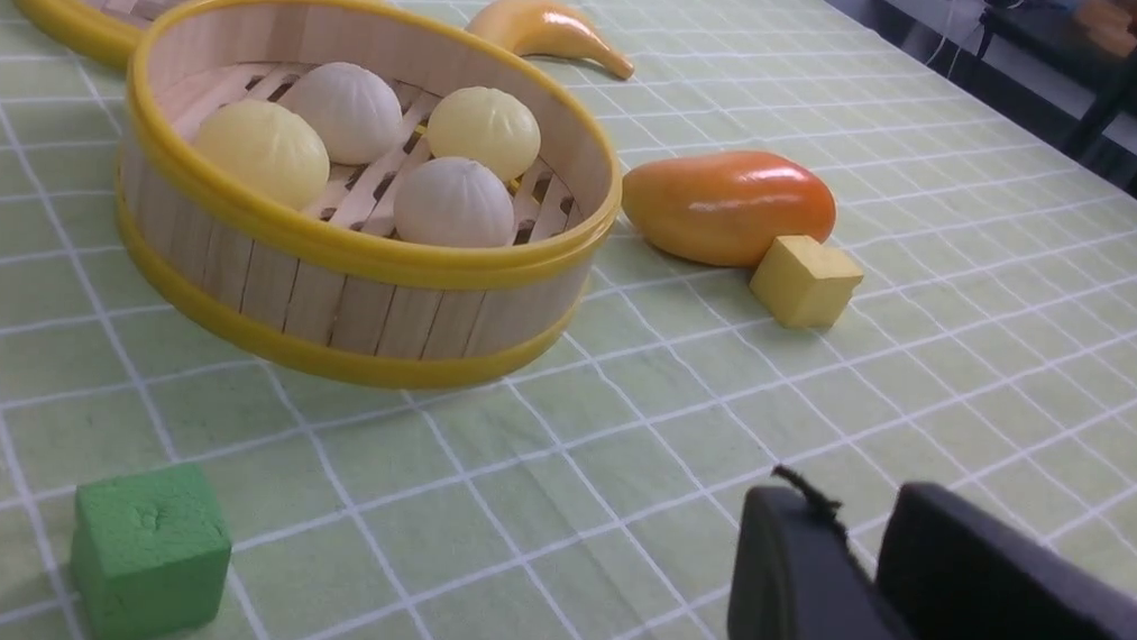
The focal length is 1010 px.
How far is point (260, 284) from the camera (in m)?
0.376
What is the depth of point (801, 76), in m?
0.831
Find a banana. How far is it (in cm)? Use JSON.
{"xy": [532, 26], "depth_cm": 67.2}
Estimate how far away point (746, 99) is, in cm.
75.4
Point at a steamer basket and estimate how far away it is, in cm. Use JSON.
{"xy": [373, 309], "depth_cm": 37.6}
